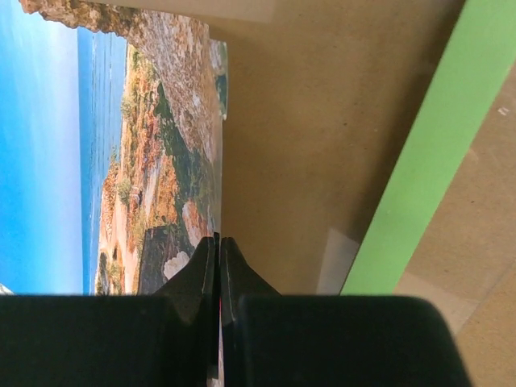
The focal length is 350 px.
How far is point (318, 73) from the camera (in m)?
0.16
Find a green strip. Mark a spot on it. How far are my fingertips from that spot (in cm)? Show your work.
Where the fingertips would meet: pixel (220, 240), depth ≈ 14.9 cm
Green strip: pixel (496, 23), depth ≈ 10.8 cm
Ahead = object depth - fingertip depth = 10.8 - 14.9 = -4.1 cm
Right of the fingertips ≈ 8.8 cm
Down from the fingertips ≈ -7.3 cm
Straight-line distance = √(ahead² + right² + down²) = √((-4.1)² + 8.8² + (-7.3)²) = 12.1 cm
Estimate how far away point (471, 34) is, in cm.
11.2
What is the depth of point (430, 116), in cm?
12.6
